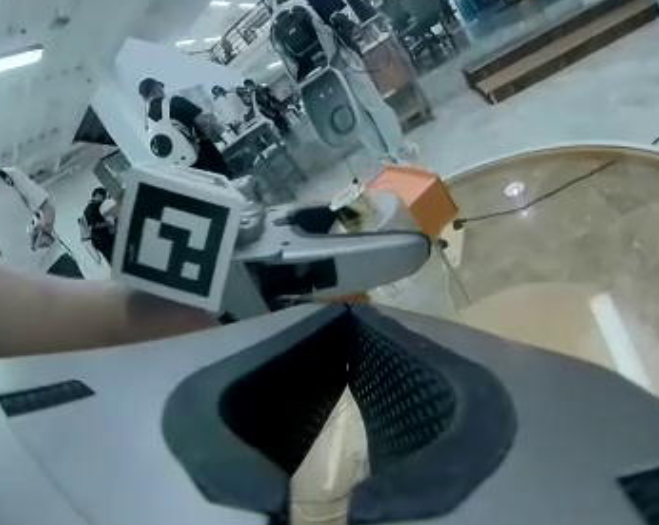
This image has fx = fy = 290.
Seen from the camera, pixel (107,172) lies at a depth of 413.7 centimeters.
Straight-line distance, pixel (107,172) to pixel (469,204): 563.4 centimeters.
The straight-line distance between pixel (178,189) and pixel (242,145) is 275.0 centimeters.
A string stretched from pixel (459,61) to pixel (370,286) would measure 257.2 centimeters.
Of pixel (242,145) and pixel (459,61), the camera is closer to pixel (459,61).
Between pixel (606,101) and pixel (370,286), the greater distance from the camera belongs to pixel (606,101).
